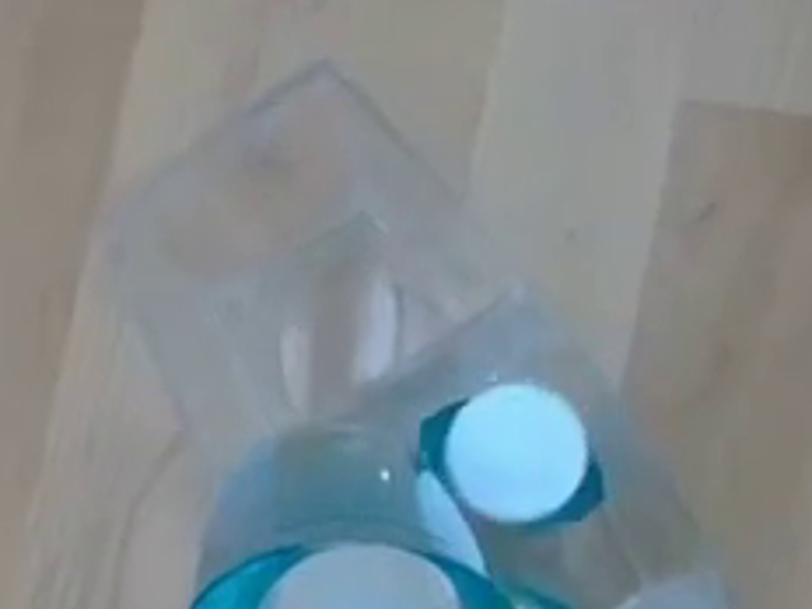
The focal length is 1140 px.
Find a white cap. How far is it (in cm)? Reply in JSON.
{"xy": [512, 453], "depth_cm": 18.8}
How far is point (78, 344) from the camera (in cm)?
29.0
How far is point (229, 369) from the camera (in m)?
0.28
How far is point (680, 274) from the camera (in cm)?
26.4
